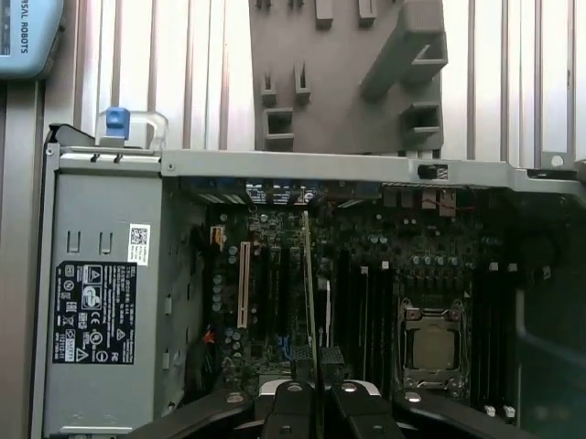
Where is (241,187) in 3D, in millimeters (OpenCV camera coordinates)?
(-37, -27, 270)

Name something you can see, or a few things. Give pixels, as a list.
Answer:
- stick [309, 274]

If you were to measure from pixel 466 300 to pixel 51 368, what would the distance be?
372 millimetres

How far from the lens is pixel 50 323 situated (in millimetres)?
224

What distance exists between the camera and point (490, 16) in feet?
1.363

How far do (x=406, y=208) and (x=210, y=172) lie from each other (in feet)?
0.756

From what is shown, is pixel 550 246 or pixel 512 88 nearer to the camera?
pixel 550 246

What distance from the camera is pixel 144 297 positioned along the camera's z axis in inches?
8.98

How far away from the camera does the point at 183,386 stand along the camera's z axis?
0.979ft

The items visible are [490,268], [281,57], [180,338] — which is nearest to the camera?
[180,338]

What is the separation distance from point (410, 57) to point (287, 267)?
223mm

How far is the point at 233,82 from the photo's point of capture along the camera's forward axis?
0.399 m

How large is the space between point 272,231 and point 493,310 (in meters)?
0.251

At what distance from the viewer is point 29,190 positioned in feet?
1.255

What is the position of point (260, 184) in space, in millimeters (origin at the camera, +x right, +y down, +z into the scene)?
(-22, -29, 255)

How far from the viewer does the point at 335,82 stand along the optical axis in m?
0.397

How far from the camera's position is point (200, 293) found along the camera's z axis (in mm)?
360

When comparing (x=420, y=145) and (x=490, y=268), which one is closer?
(x=490, y=268)
